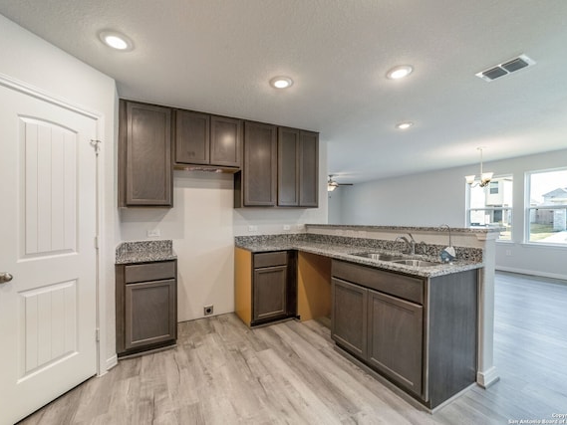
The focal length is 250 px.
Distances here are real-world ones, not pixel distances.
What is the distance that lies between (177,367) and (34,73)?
251 centimetres

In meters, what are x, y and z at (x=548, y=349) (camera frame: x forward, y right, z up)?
(2.58, 2.61, -1.36)

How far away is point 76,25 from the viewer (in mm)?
1575

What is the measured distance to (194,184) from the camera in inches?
126

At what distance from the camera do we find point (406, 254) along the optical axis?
2505 millimetres

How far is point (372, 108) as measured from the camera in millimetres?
2970

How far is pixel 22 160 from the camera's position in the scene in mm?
1598

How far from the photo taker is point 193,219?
3.20m

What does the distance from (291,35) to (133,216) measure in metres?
2.43

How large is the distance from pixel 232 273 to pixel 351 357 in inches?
70.6

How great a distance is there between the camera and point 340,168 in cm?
693

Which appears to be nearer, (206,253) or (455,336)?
(455,336)

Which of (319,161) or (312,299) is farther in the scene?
(319,161)

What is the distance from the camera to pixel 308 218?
4048mm

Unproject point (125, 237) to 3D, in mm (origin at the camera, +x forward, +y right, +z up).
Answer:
(2766, -1786, -281)

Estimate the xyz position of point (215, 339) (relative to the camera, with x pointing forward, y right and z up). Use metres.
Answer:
(2.69, -0.74, -1.38)

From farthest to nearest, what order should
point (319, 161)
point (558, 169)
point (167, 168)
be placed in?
point (558, 169) → point (319, 161) → point (167, 168)

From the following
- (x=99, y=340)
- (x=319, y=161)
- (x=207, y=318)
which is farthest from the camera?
(x=319, y=161)

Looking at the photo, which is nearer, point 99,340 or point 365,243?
point 99,340

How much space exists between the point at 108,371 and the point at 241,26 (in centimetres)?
290

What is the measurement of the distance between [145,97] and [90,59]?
0.61 m

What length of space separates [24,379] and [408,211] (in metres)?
8.79

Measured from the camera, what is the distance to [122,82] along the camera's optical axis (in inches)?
88.1
